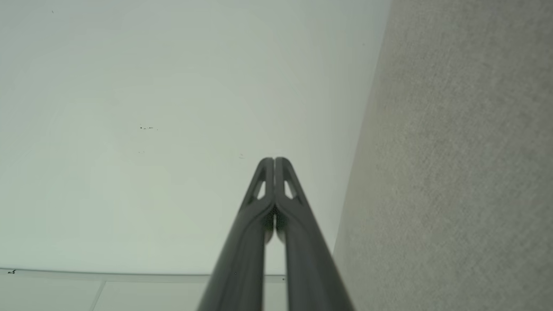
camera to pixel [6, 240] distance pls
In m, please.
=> Approximately 0.970 m.
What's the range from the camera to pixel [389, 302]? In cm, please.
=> Approximately 29.5 cm.
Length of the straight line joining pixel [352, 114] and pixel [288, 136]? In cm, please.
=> Approximately 17.2 cm.
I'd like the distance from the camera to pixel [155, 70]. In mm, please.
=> Approximately 595 mm.
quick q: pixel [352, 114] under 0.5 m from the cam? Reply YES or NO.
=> NO.
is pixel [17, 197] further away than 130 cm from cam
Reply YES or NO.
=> NO.
